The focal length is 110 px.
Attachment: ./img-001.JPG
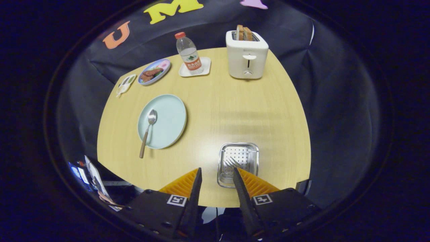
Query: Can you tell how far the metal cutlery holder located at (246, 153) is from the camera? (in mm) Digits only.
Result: 281
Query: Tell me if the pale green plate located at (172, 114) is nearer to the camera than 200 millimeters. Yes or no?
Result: No.
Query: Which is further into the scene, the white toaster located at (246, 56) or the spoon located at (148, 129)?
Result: spoon
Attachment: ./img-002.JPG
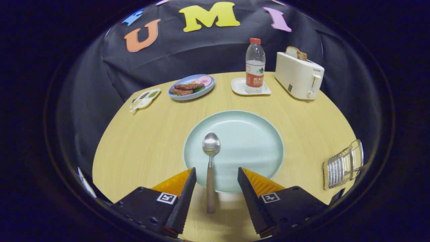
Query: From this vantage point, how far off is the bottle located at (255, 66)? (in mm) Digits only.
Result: 274
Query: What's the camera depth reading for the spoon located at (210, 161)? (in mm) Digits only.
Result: 203
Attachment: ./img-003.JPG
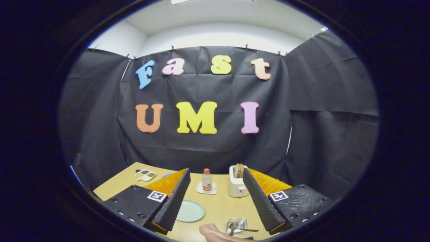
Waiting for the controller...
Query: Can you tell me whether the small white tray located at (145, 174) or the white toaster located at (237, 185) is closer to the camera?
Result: white toaster
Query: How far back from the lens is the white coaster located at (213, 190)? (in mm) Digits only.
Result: 582
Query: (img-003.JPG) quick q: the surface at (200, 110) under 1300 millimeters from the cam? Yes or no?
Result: Yes.
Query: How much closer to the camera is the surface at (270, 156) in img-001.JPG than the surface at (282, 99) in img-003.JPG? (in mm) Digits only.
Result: 570
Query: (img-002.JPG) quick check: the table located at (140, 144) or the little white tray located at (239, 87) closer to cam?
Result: table
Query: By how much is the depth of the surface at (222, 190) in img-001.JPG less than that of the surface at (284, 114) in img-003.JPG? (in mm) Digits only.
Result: 596
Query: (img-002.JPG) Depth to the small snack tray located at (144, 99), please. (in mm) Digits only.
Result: 442
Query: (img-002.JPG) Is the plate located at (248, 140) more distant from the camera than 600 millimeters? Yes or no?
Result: No.
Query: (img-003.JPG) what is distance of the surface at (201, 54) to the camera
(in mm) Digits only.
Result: 845
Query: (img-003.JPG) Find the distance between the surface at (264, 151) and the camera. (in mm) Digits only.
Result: 901
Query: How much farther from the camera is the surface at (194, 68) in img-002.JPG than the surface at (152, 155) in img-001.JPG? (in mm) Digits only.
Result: 298
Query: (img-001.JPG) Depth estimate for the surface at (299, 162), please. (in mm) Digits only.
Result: 252
